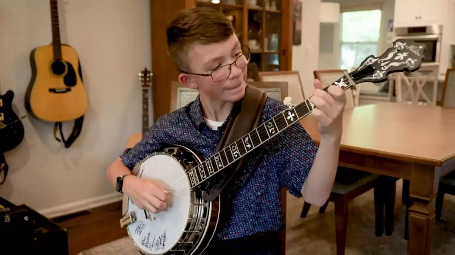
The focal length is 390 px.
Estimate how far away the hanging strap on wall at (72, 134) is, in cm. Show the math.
Edge pixels: (83, 115), (66, 147)
Real size ≈ 24.0 cm
Size in pixels = √((83 − 66)² + (147 − 115)²) = 36 px
Distance = focal length × real size ÷ size in pixels = 390 × 24.0 ÷ 36 = 260.0 cm
